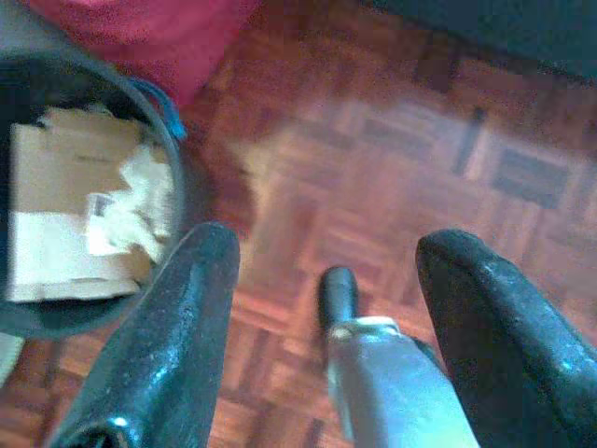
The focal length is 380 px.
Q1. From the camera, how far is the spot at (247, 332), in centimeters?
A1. 66.6 centimeters

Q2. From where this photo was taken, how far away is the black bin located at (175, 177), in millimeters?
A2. 412 millimeters

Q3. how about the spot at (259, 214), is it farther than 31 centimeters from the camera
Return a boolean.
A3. true

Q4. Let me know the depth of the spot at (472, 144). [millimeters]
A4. 670 millimeters

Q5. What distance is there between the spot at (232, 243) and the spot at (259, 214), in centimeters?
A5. 57.4 centimeters

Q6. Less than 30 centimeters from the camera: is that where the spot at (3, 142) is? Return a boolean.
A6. false

